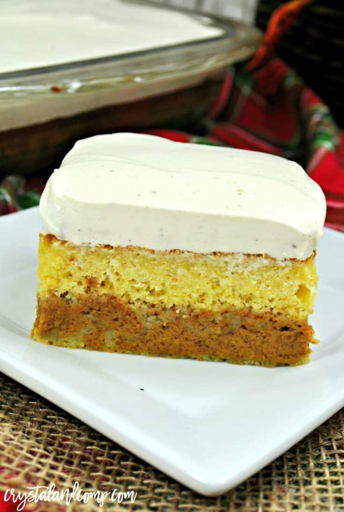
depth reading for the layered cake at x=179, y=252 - 0.275 m
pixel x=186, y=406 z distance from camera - 0.262 m
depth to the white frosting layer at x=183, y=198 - 0.271 m
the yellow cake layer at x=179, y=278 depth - 0.278 m
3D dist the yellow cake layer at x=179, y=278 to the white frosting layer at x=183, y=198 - 0.023 m
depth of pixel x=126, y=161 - 0.285 m
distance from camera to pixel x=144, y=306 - 0.283 m
